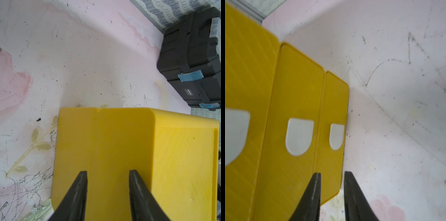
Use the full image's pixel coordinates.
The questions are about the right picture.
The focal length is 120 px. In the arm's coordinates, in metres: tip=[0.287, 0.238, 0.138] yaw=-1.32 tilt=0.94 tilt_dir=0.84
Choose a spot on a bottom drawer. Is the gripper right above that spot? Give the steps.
Bottom drawer: at (334, 99)
Going straight down, the gripper lands at: (380, 162)
Error right in the image ≈ -0.048 m
Error up in the image ≈ 0.091 m
Image right, in the arm's axes = (cos(yaw), sin(yaw)) = (cos(-1.32), sin(-1.32)) = (0.248, -0.969)
Image up, in the arm's axes = (-sin(yaw), cos(yaw)) = (0.969, 0.248)
Move = error right × image right + error up × image up = -0.048 × (0.248, -0.969) + 0.091 × (0.969, 0.248) = (0.076, 0.069) m
New position = tip + move = (0.287, 0.238) + (0.076, 0.069) = (0.363, 0.307) m
Distance to move = √(0.076² + 0.069²) = 0.103 m
Lined up (within 0.02 m)? 0.103 ≥ 0.02, so no
